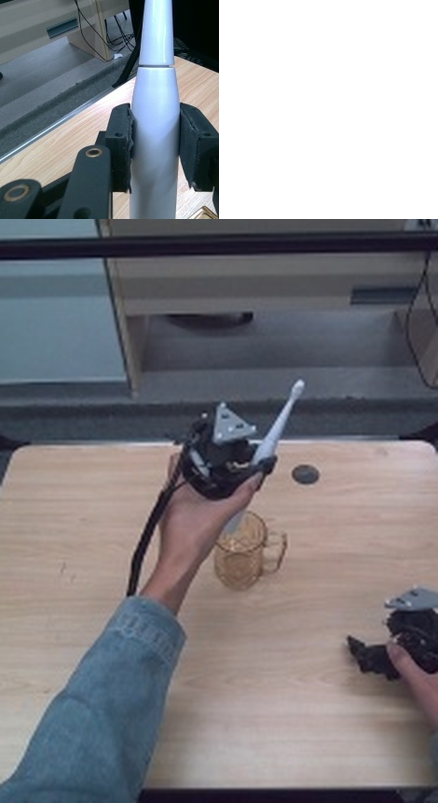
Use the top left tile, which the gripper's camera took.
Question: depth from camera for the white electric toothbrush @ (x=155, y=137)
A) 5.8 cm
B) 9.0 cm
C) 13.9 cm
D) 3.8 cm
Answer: B) 9.0 cm

